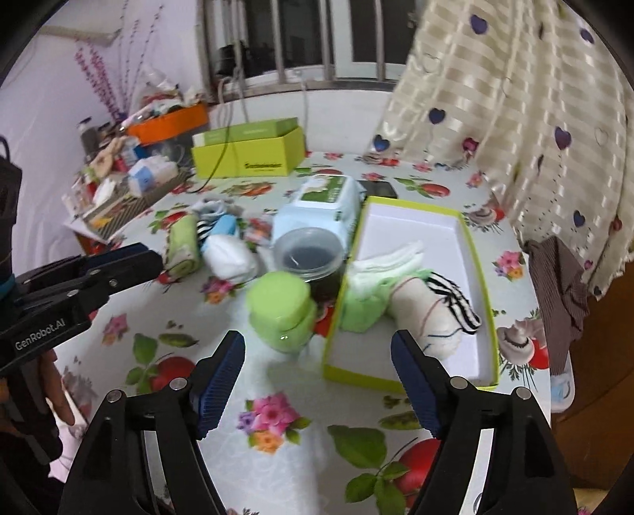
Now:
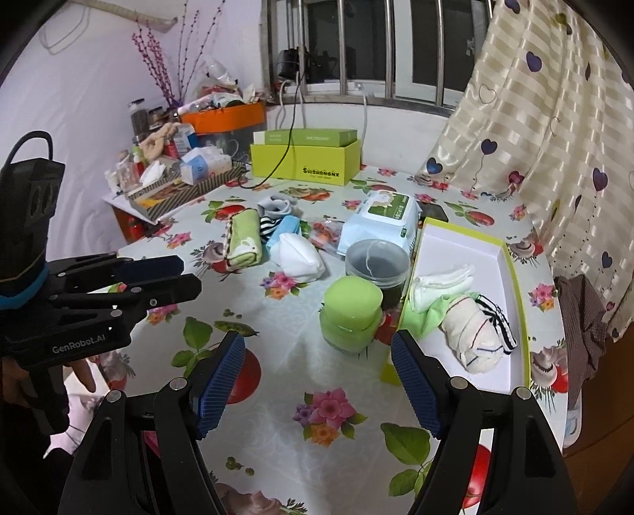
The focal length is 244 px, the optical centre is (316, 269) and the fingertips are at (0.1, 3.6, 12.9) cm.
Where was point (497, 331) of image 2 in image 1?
[454, 311]
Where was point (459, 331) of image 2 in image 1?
[407, 318]
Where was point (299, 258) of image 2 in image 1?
[227, 259]
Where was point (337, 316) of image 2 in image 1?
[262, 316]
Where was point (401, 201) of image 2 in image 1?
[336, 183]
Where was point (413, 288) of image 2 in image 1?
[350, 275]
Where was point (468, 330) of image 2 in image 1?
[415, 315]
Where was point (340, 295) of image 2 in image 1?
[261, 293]
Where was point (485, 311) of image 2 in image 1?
[437, 291]
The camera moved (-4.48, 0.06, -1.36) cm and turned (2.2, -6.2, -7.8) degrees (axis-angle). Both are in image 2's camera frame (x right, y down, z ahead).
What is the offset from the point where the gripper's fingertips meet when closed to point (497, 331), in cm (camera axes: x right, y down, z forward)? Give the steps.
In image 1: (454, 311)
Lens distortion: too large to triangulate
Depth by eye ≈ 19.7 cm
Right of the camera ≈ 18.9 cm
Down from the camera ≈ 6.5 cm
From the fingertips = (right, down, depth) - fingertips = (18.9, 6.5, 19.7) - (0.1, 3.6, 12.9) = (18.8, 2.9, 6.8) cm
Would closing now pinch that exact spot? no
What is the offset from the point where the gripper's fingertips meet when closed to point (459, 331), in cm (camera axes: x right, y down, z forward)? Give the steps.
In image 1: (407, 318)
Lens distortion: too large to triangulate
Depth by eye ≈ 19.6 cm
Right of the camera ≈ 13.5 cm
Down from the camera ≈ 5.9 cm
From the fingertips = (right, down, depth) - fingertips = (13.5, 5.9, 19.6) - (0.1, 3.6, 12.9) = (13.4, 2.3, 6.7) cm
Would closing now pinch that exact spot? no
